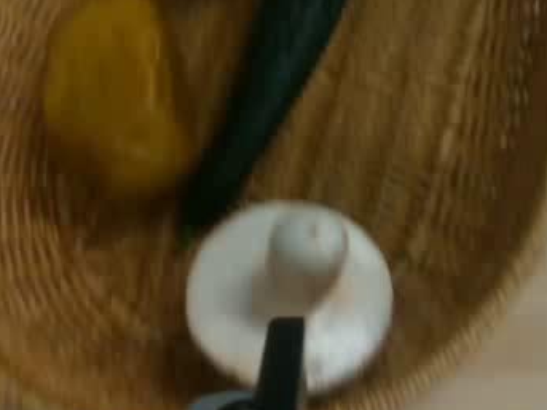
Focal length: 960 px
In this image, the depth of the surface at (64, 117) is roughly 385mm.
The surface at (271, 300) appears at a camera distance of 330mm.
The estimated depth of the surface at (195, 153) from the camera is 396mm.
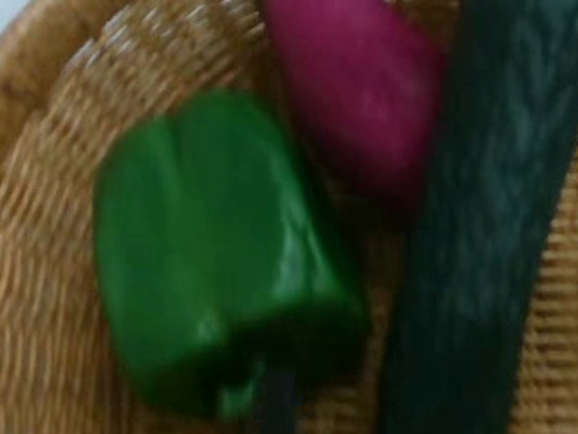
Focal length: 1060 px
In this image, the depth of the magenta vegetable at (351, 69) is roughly 287mm.
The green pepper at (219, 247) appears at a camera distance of 273mm.
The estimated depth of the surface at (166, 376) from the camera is 273mm.
